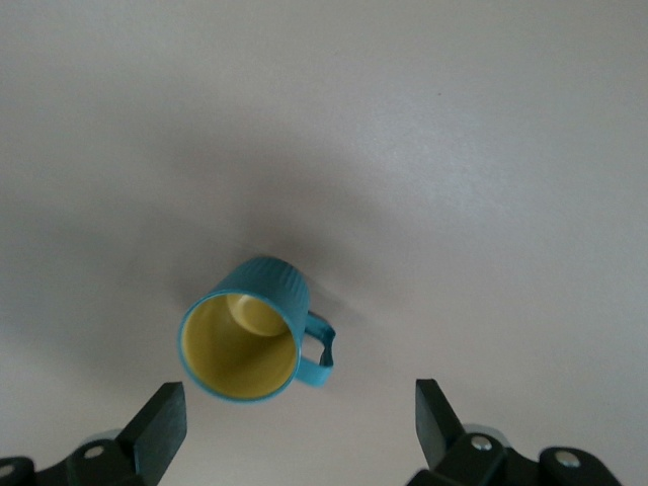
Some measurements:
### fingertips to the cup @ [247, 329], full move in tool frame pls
left by 2.3 inches; down by 1.4 inches; forward by 7.1 inches

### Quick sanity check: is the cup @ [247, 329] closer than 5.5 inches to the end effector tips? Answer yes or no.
no

